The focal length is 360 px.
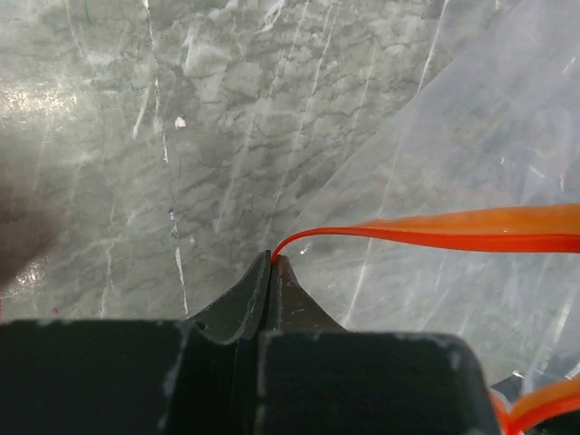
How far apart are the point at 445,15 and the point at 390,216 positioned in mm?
139

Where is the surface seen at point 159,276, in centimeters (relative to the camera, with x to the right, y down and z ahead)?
(-6.9, 3.0, 18.7)

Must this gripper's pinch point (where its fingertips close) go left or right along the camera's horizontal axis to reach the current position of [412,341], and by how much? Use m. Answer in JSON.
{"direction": "right", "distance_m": 0.017}

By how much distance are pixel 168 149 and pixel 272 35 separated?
83 mm

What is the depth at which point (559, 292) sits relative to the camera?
362 mm

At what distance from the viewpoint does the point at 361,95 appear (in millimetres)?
219

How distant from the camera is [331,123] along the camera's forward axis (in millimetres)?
214

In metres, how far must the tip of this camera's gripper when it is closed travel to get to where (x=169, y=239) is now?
0.068

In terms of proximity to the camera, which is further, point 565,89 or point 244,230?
point 565,89

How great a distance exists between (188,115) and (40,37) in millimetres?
66

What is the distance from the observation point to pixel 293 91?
200 millimetres

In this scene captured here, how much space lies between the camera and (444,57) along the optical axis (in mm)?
242

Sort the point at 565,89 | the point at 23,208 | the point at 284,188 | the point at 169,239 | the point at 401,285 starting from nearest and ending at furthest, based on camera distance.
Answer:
the point at 23,208 → the point at 169,239 → the point at 284,188 → the point at 401,285 → the point at 565,89

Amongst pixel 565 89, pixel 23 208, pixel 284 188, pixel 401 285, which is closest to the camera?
pixel 23 208

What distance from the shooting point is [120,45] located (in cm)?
16.0

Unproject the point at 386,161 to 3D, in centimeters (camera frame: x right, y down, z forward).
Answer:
(6.5, -3.9, 23.7)

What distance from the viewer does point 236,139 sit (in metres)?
0.191

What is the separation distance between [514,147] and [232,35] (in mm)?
244

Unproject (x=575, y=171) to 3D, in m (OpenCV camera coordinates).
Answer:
(0.273, -0.046, 0.334)

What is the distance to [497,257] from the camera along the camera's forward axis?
12.08 inches

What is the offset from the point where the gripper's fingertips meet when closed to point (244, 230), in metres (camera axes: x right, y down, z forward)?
(-0.019, -0.012, 0.053)

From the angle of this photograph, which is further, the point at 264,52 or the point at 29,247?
the point at 264,52

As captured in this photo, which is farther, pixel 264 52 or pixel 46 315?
pixel 264 52

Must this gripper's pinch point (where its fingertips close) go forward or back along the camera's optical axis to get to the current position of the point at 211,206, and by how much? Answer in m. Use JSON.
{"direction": "forward", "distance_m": 0.043}

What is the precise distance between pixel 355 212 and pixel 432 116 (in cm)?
8.9

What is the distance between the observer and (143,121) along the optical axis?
0.170 metres

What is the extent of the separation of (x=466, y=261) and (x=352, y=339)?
11.56 inches
